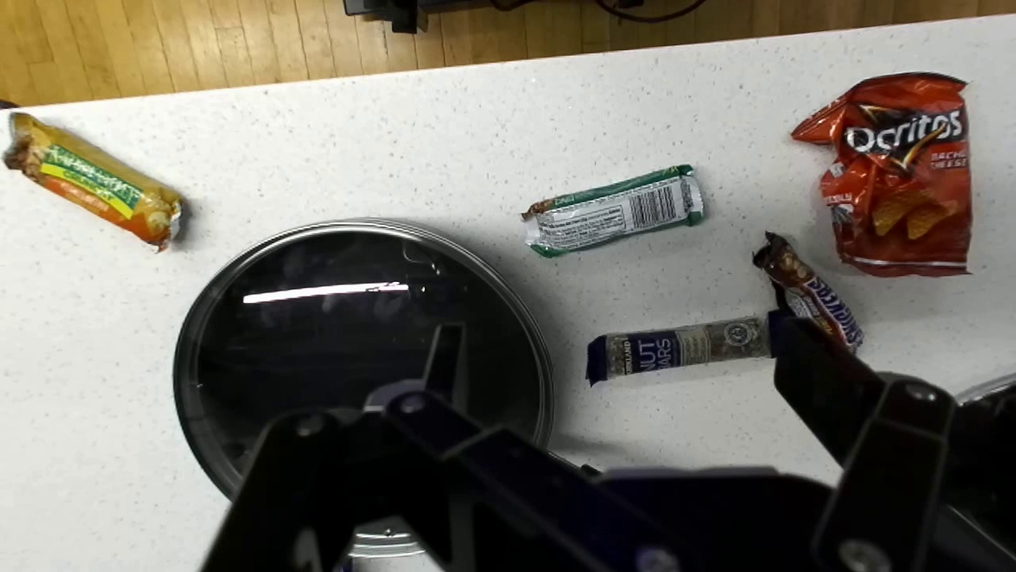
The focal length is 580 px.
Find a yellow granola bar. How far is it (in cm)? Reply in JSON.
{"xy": [96, 183], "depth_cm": 41.2}
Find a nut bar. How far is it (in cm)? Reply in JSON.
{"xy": [675, 348], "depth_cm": 46.1}
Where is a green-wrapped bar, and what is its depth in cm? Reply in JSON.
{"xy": [615, 211], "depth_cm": 42.2}
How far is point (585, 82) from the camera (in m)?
0.418
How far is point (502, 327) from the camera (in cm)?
47.0
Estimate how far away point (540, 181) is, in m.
0.441
